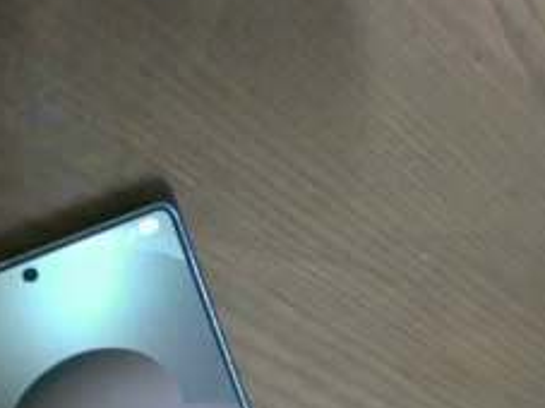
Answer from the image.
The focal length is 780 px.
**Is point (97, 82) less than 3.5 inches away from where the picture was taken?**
no

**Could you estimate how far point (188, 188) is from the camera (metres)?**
About 0.231 metres.

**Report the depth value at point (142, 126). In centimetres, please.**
Approximately 22.3 centimetres.

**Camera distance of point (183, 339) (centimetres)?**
22.1 centimetres from the camera.

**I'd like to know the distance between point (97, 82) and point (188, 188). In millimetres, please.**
Straight line: 37 millimetres.

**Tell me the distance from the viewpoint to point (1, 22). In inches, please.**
8.0 inches, roughly.

